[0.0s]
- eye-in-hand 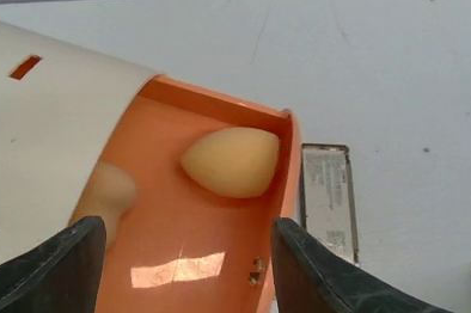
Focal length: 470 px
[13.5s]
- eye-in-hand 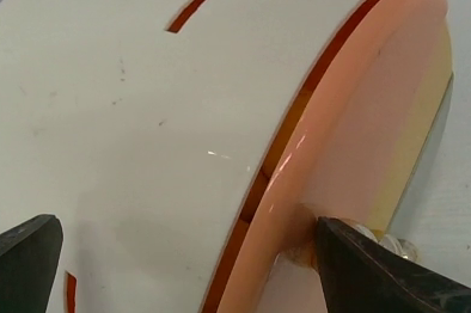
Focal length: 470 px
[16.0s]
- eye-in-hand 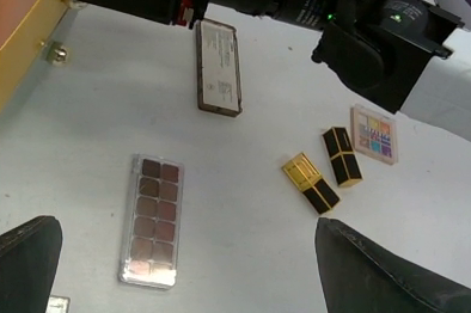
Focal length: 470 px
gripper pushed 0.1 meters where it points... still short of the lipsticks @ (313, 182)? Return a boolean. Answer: True
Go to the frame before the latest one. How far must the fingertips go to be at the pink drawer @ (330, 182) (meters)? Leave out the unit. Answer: 0.049
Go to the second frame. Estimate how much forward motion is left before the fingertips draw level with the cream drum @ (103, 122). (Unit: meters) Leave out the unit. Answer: 0.040
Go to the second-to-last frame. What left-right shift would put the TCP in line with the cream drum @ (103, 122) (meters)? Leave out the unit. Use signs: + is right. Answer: -0.031
